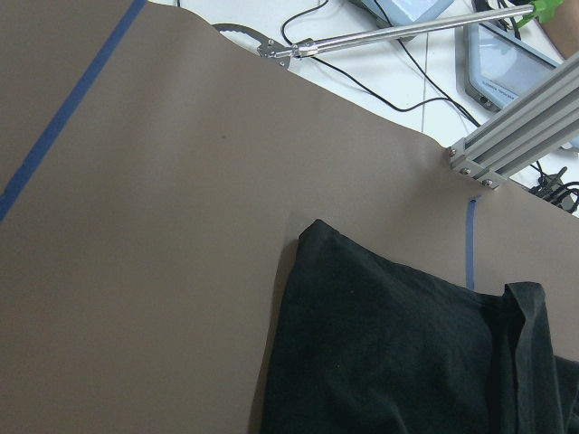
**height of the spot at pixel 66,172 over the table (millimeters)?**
Its height is 0 mm.

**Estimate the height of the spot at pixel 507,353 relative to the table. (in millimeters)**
It's 16 mm up.

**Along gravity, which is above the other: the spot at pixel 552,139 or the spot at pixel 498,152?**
The spot at pixel 552,139 is higher.

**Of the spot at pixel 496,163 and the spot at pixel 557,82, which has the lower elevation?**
The spot at pixel 496,163 is lower.

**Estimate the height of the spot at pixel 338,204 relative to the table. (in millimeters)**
It's 0 mm up.

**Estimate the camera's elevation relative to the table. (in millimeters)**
The camera is at 306 mm.

